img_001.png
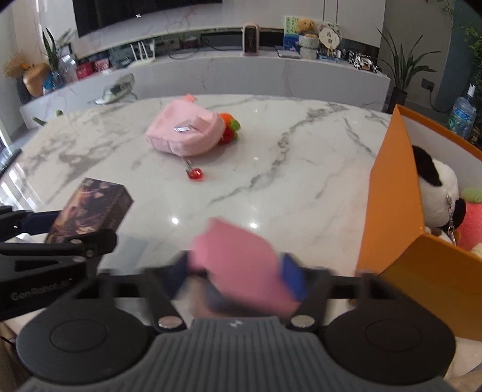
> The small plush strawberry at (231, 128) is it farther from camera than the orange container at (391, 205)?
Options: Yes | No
Yes
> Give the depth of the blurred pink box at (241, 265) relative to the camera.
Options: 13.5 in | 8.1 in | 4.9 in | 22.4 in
4.9 in
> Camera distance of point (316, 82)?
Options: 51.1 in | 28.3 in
51.1 in
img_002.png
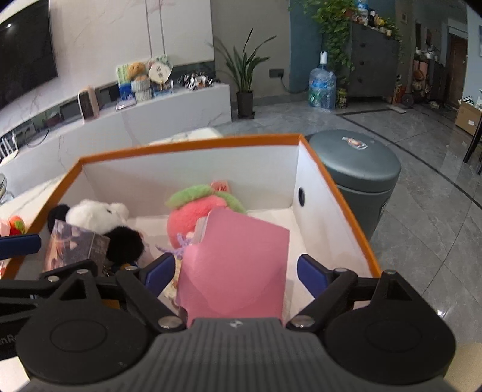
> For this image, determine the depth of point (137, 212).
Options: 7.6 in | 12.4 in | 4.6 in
12.4 in
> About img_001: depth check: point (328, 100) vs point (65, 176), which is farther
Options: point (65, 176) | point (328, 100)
point (328, 100)
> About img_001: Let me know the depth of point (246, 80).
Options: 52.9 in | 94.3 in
52.9 in
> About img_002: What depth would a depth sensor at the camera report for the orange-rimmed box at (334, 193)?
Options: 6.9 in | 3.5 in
6.9 in
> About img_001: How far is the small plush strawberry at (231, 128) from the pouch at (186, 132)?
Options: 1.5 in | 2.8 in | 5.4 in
2.8 in
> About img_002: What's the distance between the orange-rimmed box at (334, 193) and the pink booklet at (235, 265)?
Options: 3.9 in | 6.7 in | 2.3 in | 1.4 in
3.9 in
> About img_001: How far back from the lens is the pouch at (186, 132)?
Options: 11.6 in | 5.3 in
11.6 in
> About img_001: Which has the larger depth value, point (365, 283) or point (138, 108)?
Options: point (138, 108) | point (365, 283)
point (138, 108)
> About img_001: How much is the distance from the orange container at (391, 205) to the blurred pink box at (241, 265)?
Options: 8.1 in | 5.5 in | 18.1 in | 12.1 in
5.5 in
